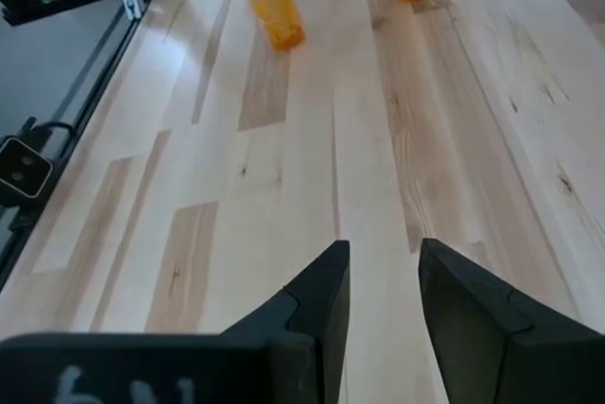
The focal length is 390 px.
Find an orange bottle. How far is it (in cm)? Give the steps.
Pixel: (289, 30)
Opposite edges: (258, 17), (293, 0)
Size in pixels = sqrt((293 - 258)^2 + (17 - 0)^2) = 39 px
Real size: about 3.9 cm
Distance = focal length * real size / size in pixels = 390 * 3.9 / 39 = 39.0 cm
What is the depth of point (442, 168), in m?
0.270
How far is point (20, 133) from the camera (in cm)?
35.4
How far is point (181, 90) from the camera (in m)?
0.416
